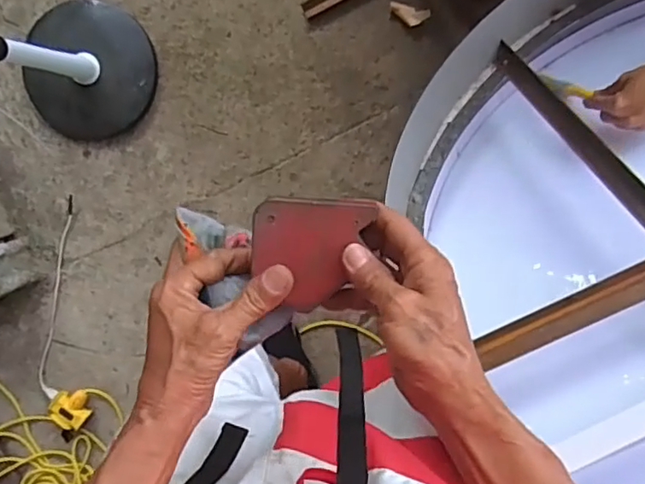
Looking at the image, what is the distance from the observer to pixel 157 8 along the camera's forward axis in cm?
119.3

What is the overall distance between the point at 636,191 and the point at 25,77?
44.37 inches

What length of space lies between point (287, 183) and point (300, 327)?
0.31 metres

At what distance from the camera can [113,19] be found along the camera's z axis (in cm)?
120.1

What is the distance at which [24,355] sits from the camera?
1.32m

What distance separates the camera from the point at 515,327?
0.62 m

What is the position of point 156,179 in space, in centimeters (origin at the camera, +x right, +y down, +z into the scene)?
(-35.3, -13.3, 125.8)

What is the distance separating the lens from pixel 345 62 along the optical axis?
1.18 meters

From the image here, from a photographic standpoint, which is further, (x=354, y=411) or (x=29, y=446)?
(x=29, y=446)

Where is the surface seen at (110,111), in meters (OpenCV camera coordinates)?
(-0.452, -0.279, 1.254)

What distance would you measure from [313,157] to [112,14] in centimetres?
50.6

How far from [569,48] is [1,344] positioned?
1286 millimetres

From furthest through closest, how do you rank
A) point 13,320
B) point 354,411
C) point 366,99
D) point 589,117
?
point 13,320 > point 366,99 > point 589,117 > point 354,411

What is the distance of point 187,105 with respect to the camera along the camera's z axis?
122.6 cm

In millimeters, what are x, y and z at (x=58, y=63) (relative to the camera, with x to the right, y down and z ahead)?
(-515, -348, 1144)

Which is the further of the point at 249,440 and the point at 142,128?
the point at 142,128

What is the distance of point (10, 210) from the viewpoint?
4.143 ft

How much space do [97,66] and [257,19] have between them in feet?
1.10

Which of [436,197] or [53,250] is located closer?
[436,197]

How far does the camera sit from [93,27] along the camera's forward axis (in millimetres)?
1205

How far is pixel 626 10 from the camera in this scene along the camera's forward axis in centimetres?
87.1

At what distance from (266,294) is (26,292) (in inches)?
42.83

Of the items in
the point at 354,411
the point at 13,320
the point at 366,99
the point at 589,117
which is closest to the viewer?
the point at 354,411
